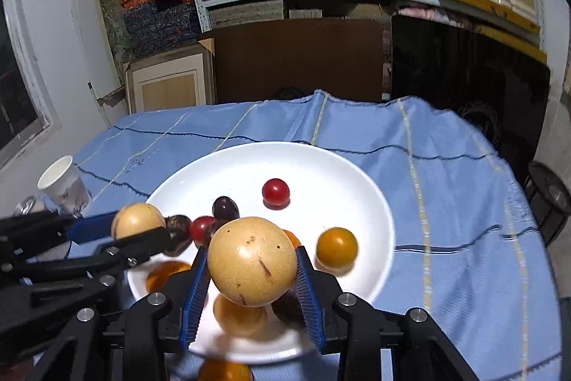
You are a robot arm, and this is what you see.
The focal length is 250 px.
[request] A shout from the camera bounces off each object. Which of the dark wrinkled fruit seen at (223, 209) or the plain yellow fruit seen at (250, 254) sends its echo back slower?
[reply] the dark wrinkled fruit
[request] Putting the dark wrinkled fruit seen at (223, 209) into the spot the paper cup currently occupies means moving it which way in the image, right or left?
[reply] left
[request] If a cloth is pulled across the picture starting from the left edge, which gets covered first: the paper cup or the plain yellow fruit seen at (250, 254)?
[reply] the paper cup
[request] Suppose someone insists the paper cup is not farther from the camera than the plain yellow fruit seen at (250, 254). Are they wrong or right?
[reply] wrong
